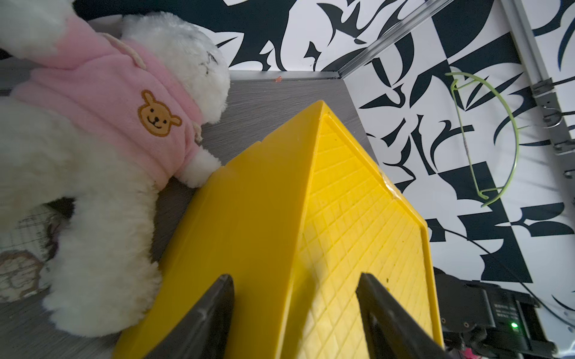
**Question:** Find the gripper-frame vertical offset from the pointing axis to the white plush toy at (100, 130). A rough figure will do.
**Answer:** 5 centimetres up

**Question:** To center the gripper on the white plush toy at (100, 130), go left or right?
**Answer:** Left

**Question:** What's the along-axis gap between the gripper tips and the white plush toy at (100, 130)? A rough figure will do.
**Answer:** 9 centimetres

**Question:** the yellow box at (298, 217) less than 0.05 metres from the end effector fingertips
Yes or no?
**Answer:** Yes

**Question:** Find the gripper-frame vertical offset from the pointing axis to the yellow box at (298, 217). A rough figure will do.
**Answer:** 3 centimetres up

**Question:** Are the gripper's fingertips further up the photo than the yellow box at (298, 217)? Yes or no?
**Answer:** No

